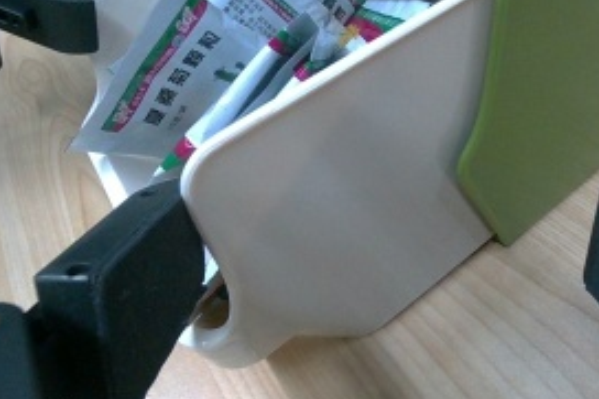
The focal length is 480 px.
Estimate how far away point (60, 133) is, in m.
0.289
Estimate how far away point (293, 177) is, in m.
0.088
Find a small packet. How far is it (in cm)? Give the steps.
Pixel: (190, 51)
Endpoints: (125, 153), (219, 9)
Size in pixels = √((219 − 125)² + (153 − 9)²) = 172 px
Real size ≈ 6.6 cm
Distance = focal length × real size / size in pixels = 480 × 6.6 / 172 = 18.4 cm
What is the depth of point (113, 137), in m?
0.178
